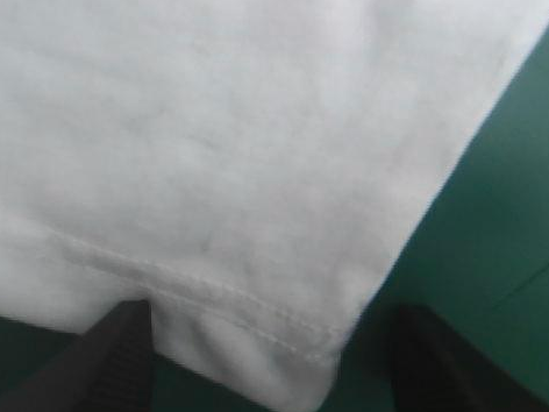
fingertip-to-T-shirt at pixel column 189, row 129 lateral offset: Left: 1.6 cm.
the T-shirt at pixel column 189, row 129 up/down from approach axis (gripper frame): Up: 4.7 cm.
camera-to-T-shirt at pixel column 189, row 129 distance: 10.5 cm.
